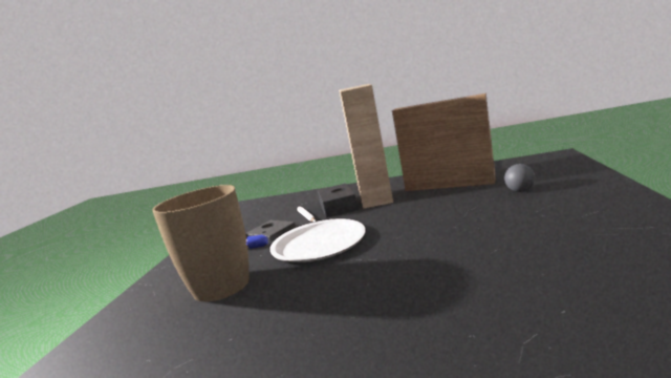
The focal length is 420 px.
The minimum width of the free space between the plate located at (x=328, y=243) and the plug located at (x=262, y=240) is 19 millimeters.
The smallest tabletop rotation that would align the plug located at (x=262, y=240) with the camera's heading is 81 deg.
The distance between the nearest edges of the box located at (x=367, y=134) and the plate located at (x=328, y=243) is 76 millimeters.
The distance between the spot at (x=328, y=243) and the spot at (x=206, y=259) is 184 millimeters.
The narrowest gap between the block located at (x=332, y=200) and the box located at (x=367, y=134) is 10 millimeters.
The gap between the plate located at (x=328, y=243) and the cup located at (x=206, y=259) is 40 millimeters.
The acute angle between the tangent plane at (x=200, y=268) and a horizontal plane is 82 deg.
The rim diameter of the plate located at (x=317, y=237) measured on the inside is 129 millimeters.
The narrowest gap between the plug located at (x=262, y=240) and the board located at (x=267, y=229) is 10 millimeters.
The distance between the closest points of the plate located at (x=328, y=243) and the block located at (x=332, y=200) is 43 millimeters.
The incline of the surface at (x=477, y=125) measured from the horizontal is 90 deg.
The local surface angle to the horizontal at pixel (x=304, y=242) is 0 deg.
